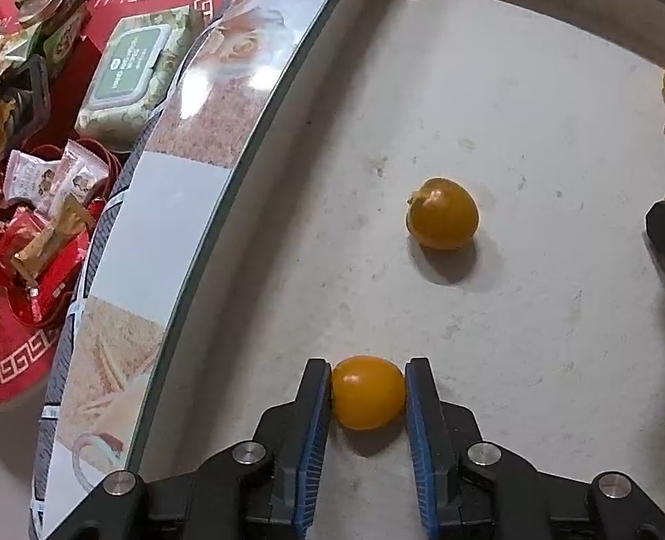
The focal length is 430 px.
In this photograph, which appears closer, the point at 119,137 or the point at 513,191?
the point at 513,191

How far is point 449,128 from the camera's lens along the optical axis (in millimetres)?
147

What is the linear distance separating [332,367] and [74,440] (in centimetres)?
11.1

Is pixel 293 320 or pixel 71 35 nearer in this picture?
pixel 293 320

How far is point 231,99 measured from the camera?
0.163 meters

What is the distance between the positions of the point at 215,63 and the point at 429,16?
9.7cm

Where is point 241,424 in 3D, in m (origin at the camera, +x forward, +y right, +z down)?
(0.131, -0.030, 0.050)

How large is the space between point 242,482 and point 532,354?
0.327 ft

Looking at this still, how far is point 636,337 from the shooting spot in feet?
0.406

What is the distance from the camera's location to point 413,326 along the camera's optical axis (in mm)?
132

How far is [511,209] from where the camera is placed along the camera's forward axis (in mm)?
138

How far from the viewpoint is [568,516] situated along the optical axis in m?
0.058

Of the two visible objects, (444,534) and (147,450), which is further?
(147,450)

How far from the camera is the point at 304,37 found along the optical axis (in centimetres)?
12.5

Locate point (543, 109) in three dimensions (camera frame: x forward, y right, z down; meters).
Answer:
(0.147, 0.083, -0.064)

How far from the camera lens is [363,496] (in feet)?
0.399

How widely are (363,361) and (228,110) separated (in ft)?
0.368

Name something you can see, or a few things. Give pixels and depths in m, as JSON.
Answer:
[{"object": "shallow white tray", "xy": [540, 329], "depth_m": 0.128}, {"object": "small yellow-orange tomato", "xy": [367, 393], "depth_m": 0.113}]
